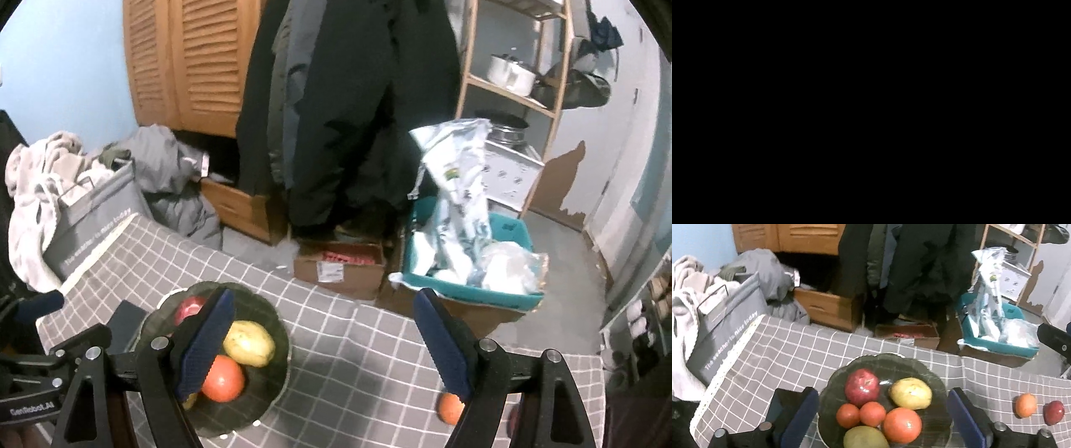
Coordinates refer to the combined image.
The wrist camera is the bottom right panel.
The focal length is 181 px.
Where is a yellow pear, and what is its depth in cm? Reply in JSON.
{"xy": [910, 393], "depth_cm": 31.0}
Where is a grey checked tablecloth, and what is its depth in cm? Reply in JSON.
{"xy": [830, 352], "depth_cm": 41.4}
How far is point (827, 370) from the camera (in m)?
0.393
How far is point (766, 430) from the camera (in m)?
0.064
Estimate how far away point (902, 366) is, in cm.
37.8
